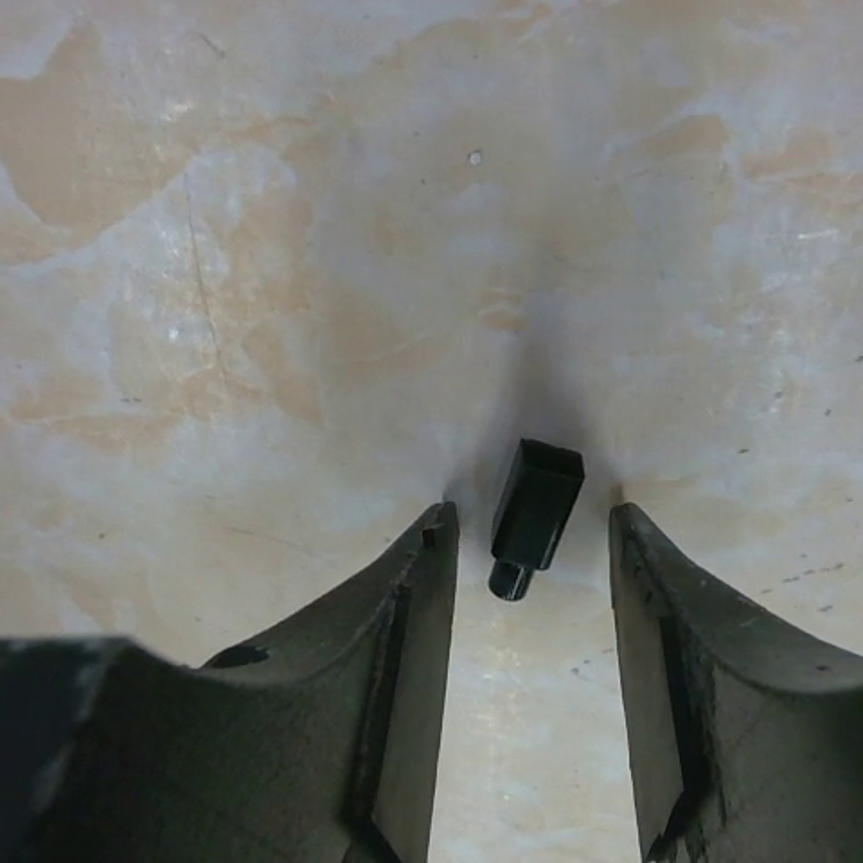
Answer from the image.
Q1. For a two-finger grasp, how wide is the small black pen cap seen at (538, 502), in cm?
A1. 1.4 cm

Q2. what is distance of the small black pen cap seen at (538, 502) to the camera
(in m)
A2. 0.142 m

